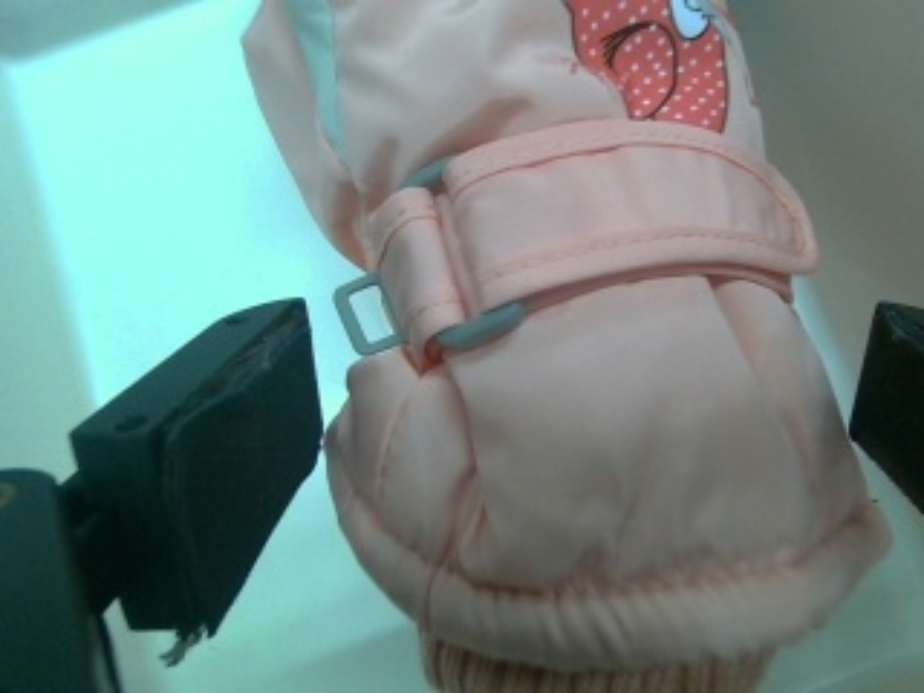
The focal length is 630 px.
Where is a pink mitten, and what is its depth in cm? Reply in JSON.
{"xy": [584, 391], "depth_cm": 7.7}
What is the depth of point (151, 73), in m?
0.191
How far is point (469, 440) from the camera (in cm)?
8.1
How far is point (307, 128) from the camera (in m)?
0.101
